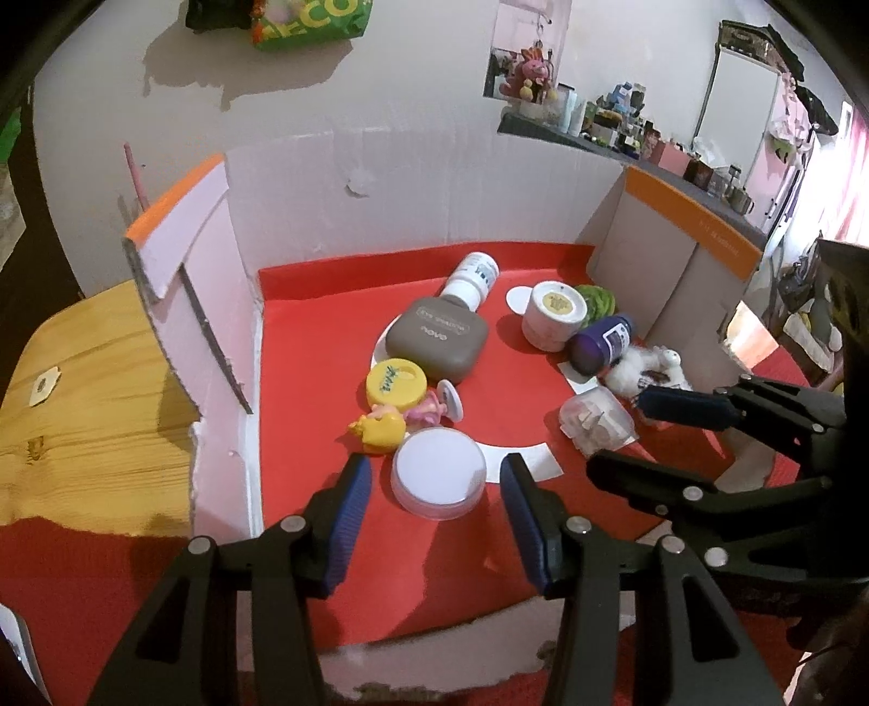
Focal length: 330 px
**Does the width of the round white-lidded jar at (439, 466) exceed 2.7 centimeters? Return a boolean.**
true

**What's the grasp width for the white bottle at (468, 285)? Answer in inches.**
about 1.0 inches

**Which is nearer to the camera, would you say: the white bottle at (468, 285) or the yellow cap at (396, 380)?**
the yellow cap

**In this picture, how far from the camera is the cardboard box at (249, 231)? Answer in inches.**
about 6.2 inches

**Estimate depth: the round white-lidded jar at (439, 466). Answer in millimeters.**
about 130 millimeters

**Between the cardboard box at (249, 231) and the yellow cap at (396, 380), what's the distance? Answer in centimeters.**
about 12.4 centimeters

